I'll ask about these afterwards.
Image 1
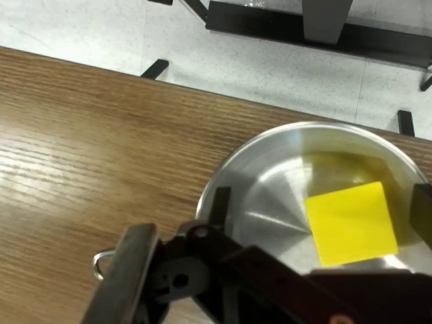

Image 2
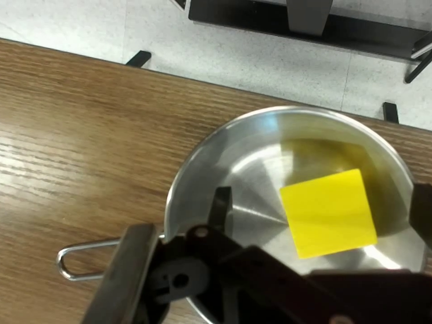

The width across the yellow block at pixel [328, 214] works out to 1.7 inches.
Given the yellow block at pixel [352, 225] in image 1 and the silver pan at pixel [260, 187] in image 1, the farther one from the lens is the silver pan.
